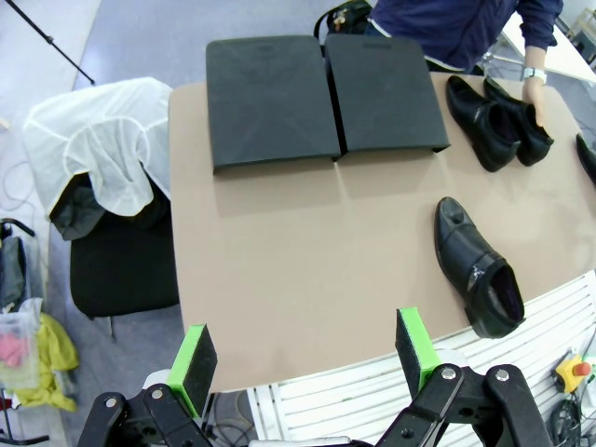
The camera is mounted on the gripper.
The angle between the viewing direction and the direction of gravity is 22°.
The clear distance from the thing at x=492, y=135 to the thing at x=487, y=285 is 15.1 centimeters.
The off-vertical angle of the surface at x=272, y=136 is 76°.
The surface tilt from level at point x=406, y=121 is 15°.
